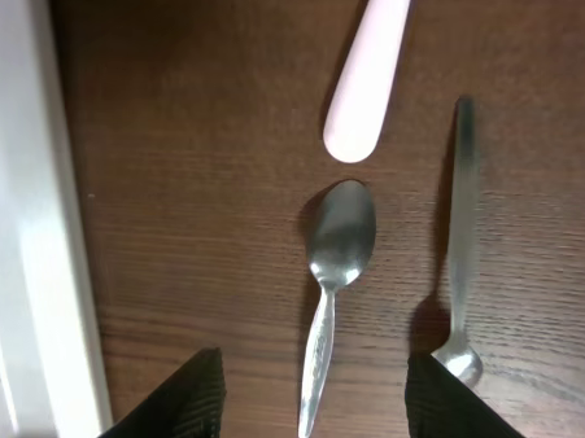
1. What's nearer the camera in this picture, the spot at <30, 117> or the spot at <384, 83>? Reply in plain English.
I'd say the spot at <30, 117>.
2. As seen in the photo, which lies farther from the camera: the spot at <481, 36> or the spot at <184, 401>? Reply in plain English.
The spot at <481, 36> is more distant.
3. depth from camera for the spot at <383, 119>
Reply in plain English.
Around 171 mm.
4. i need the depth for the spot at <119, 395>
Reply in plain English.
Somewhere near 219 mm.
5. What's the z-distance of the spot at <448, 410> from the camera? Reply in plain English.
Looks like 65 mm.
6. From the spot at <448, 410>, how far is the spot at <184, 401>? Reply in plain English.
roughly 43 mm
